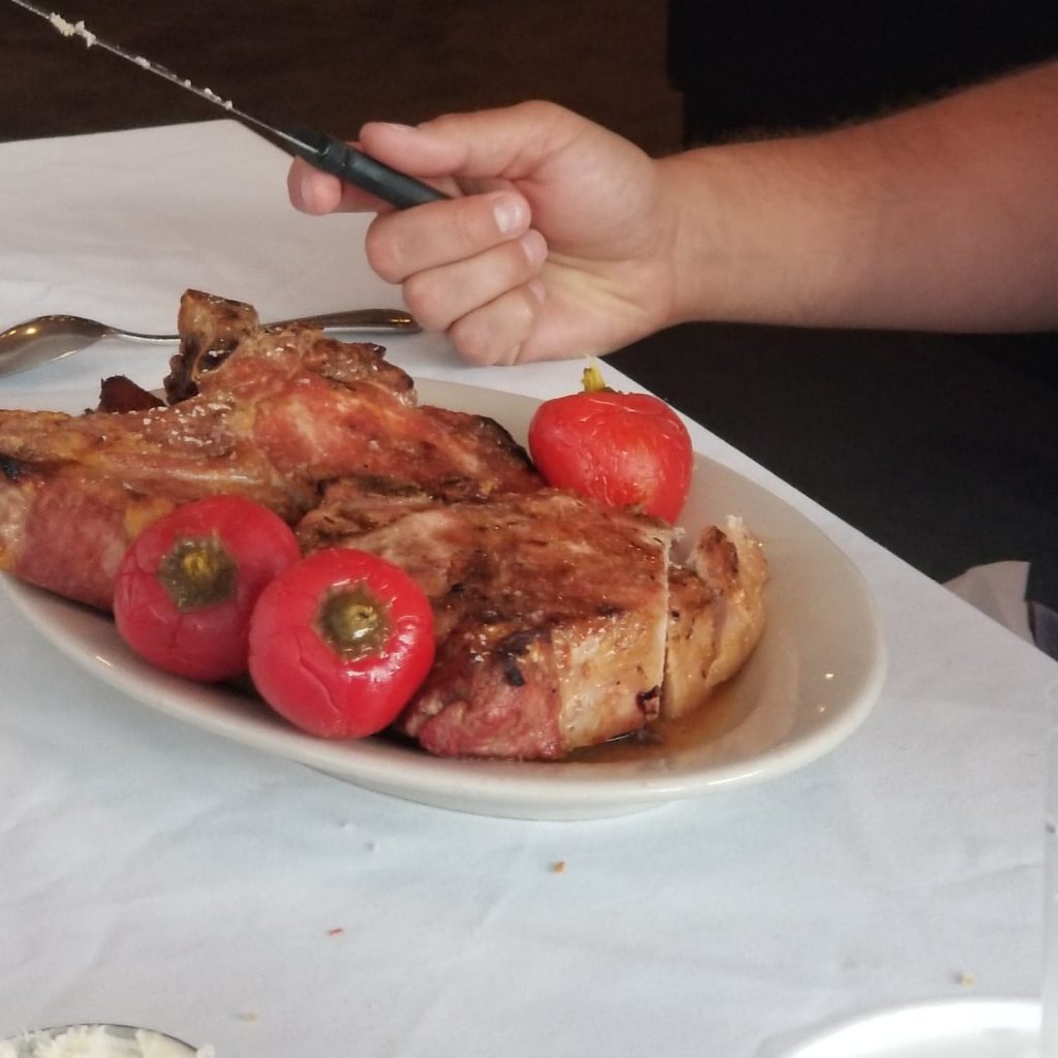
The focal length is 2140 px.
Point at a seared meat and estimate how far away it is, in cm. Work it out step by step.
Location: (521, 615)
Edge pixels: (327, 494), (657, 701)
Span in pixels = sqrt((657 - 327)^2 + (701 - 494)^2) = 390 px
Physical span ≈ 12.0 cm
Depth = focal length * physical span / span in pixels = 2140 * 12.0 / 390 = 65.8 cm
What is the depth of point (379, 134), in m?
0.910
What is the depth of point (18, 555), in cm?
68.1
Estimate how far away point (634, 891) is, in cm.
64.0
